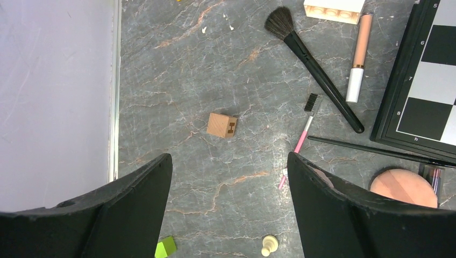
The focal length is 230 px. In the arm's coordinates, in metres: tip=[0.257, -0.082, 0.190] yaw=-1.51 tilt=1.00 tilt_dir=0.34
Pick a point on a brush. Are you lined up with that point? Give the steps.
Brush: at (317, 75)
Spot straight below the gripper: (283, 150)
Error right in the image ≈ 0.047 m
Error up in the image ≈ 0.093 m
Image right, in the arm's axes = (cos(yaw), sin(yaw)) = (cos(-1.51), sin(-1.51)) = (0.061, -0.998)
Image up, in the arm's axes = (-sin(yaw), cos(yaw)) = (0.998, 0.061)
Move = error right · image right + error up · image up = 0.047 · (0.061, -0.998) + 0.093 · (0.998, 0.061) = (0.096, -0.041) m
Goal = tip + move = (0.257, -0.082) + (0.096, -0.041) = (0.353, -0.123) m
Length of the move = √(0.096² + (-0.041)²) = 0.104 m
Lined up (within 0.02 m)? 0.104 ≥ 0.02, so no
